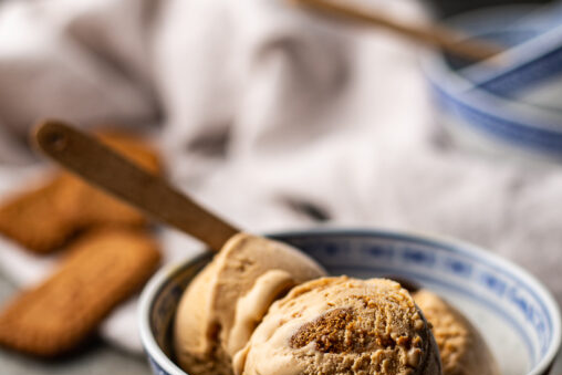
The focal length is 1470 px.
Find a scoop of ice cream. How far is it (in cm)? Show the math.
Position in the image: (342, 352)
Opposite edges: (236, 356), (437, 350)
Span in pixels = sqrt((437 - 236)**2 + (356 - 350)**2) = 201 px
Actual span ~ 5.2 cm
Distance = focal length * actual span / span in pixels = 1470 * 5.2 / 201 = 38.0 cm
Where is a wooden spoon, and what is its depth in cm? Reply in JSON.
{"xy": [397, 27], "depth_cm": 62.2}
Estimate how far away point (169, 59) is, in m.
0.70
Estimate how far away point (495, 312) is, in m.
0.44
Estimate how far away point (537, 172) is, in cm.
56.4
